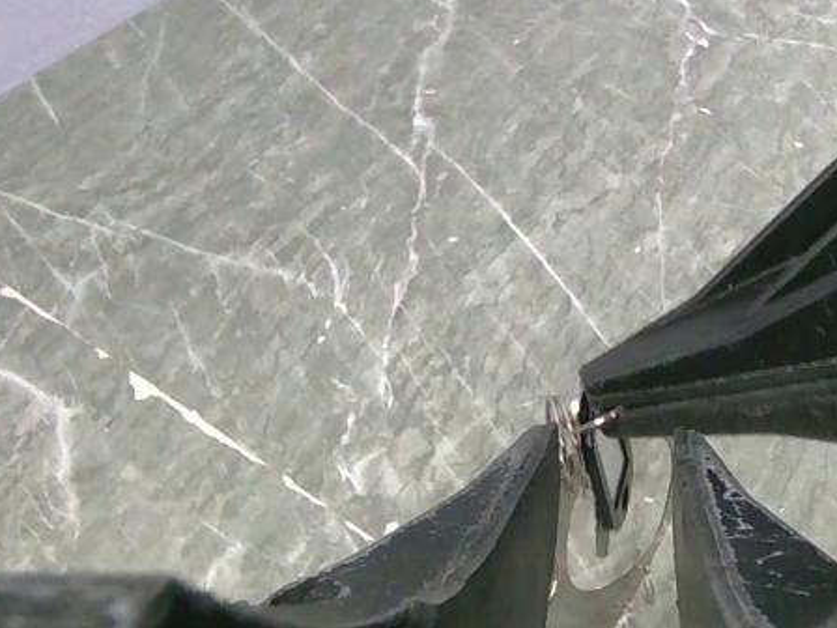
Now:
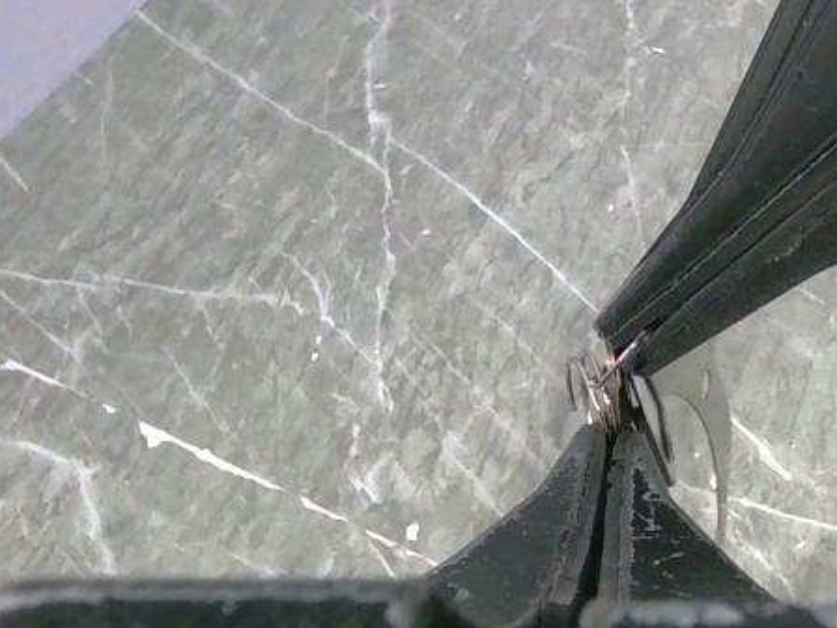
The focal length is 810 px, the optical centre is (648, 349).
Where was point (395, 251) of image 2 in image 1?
[419, 252]
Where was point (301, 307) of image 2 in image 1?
[316, 289]
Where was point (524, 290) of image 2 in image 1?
[540, 313]
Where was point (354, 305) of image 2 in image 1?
[369, 296]
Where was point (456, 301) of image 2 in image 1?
[472, 311]
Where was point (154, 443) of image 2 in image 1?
[141, 396]
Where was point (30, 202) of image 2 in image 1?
[58, 136]
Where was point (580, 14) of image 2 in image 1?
[634, 62]
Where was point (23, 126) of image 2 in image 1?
[65, 61]
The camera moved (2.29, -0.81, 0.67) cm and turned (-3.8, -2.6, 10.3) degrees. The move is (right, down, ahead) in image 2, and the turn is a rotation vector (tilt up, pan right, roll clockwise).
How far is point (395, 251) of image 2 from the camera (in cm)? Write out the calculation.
Match in image 1: (419, 252)
Lens distortion: small
Corrected for the turn = (419, 252) rotated by (3.8, 2.6, -10.3) degrees = (438, 238)
Disparity in x = 438 - 395 = 43 px
Pixels from centre = 438 - 648 = -210 px
Depth = (focal length * move right - pixels from centre * move ahead) / disparity = (810 * 2.29 - (-210) * 0.67) / 43 = (1854.9 - (-140.7)) / 43 = 1995.6 / 43 = 46.4 cm
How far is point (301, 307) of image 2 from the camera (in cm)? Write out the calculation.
Match in image 1: (316, 289)
Lens distortion: small
Corrected for the turn = (316, 289) rotated by (3.8, 2.6, -10.3) degrees = (347, 293)
Disparity in x = 347 - 301 = 46 px
Pixels from centre = 347 - 648 = -301 px
Depth = (focal length * move right - pixels from centre * move ahead) / disparity = (810 * 2.29 - (-301) * 0.67) / 46 = (1854.9 - (-201.67)) / 46 = 2056.57 / 46 = 44.7 cm
